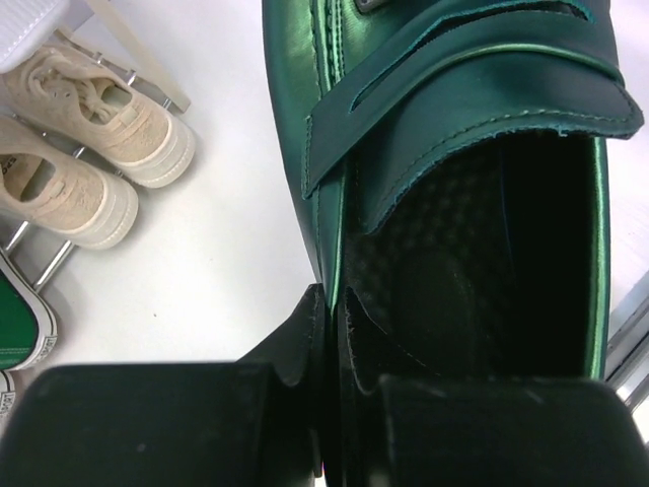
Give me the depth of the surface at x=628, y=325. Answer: 354 mm.
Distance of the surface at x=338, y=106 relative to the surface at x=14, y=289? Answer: 416 mm.
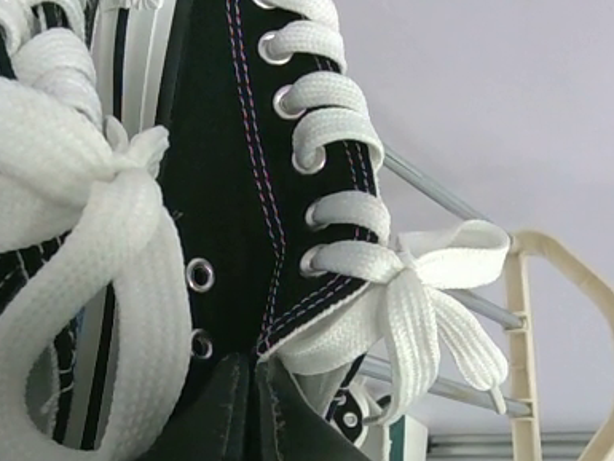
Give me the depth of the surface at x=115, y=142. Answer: 97 mm.
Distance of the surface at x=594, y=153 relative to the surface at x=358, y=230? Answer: 353 mm.
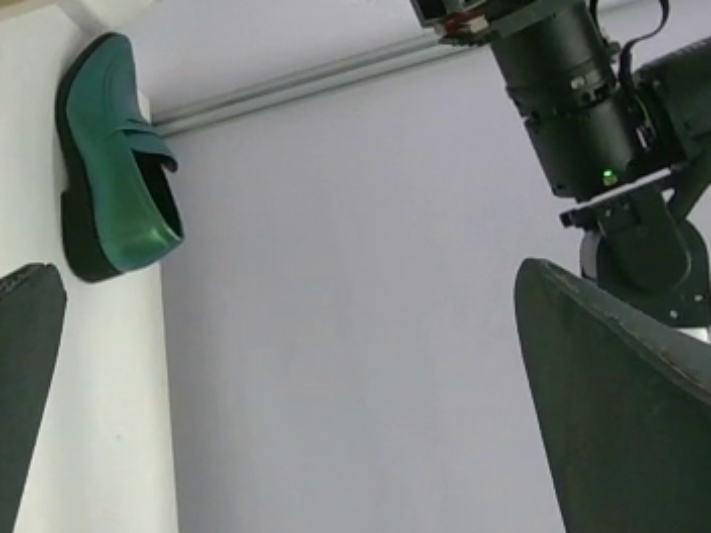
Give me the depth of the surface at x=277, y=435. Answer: 936 mm.
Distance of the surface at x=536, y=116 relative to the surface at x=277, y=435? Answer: 592 mm.
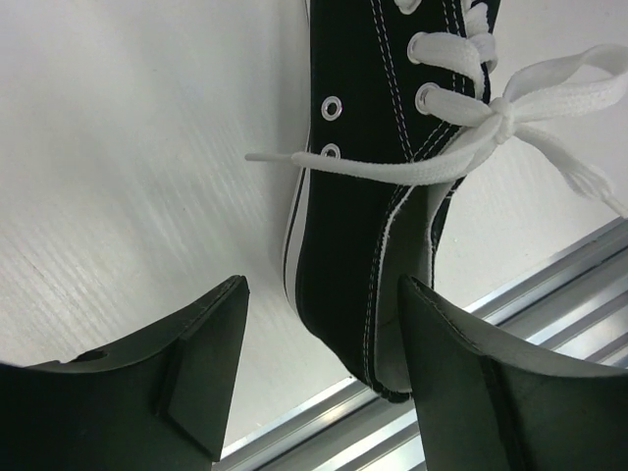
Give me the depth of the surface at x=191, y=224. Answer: 174 mm.
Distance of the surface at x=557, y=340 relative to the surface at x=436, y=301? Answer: 181 mm.
